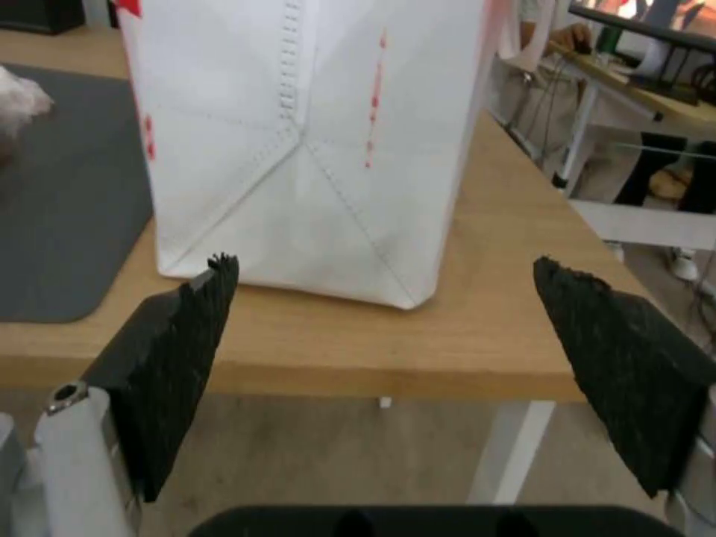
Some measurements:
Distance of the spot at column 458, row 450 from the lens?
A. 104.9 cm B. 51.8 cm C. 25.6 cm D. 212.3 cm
A
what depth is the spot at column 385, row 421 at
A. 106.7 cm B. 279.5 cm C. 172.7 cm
A
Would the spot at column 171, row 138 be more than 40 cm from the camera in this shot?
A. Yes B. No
B
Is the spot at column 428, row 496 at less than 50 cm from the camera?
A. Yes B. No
B
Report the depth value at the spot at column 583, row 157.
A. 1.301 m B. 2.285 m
A
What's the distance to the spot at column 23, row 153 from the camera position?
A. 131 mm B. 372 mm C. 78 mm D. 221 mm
B
